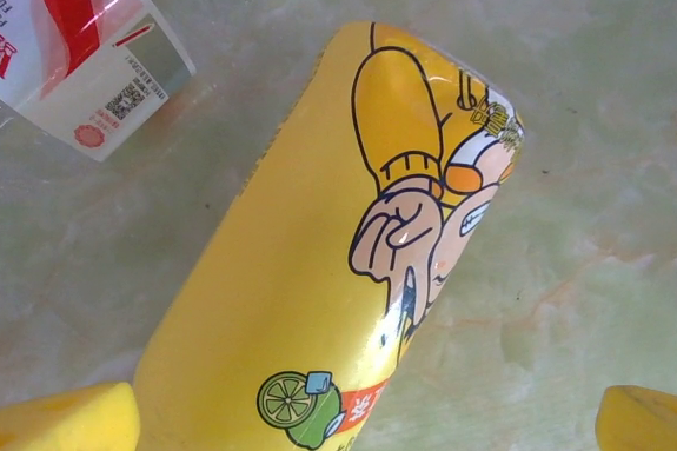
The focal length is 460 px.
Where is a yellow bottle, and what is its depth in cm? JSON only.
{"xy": [325, 293], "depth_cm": 10.9}
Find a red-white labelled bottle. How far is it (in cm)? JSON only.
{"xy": [85, 51], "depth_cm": 12.9}
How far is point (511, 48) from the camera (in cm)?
19.7
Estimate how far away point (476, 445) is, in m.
0.177
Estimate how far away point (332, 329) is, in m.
0.109
